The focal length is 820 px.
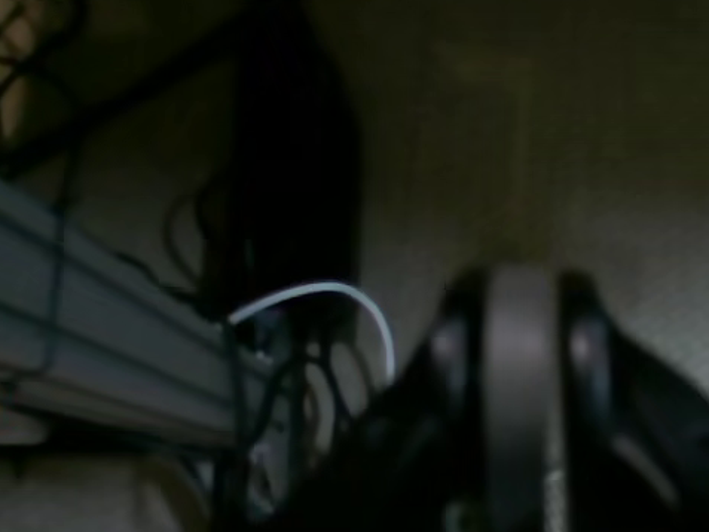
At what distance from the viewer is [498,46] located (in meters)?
0.342

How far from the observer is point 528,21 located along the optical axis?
0.343 metres

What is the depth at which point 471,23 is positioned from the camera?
1.133 ft

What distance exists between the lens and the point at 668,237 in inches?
12.39

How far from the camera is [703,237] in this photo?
0.313 metres

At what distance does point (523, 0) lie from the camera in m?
0.345
